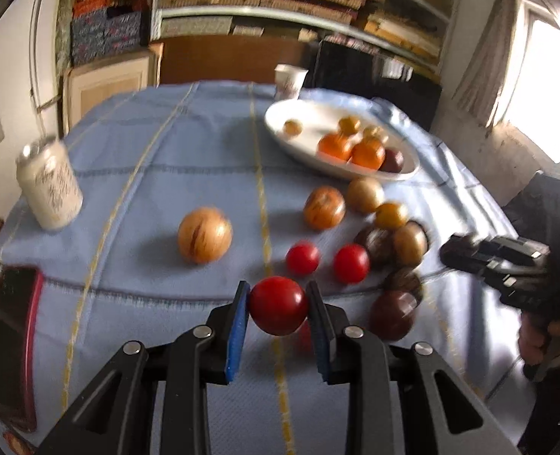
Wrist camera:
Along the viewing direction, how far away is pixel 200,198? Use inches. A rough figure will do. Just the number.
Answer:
9
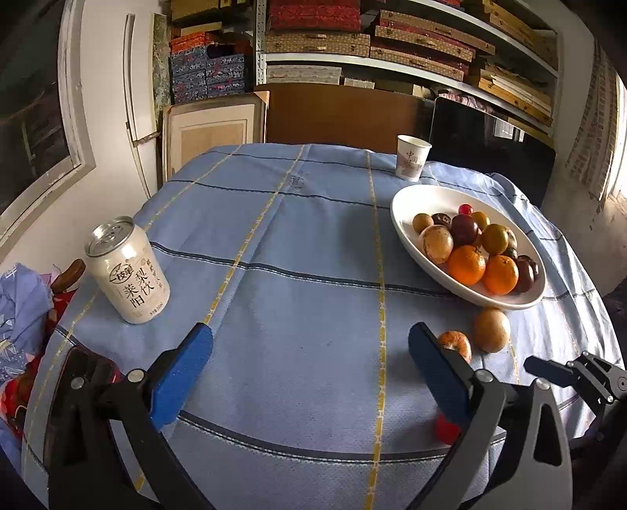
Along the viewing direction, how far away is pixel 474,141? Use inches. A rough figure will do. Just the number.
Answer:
38
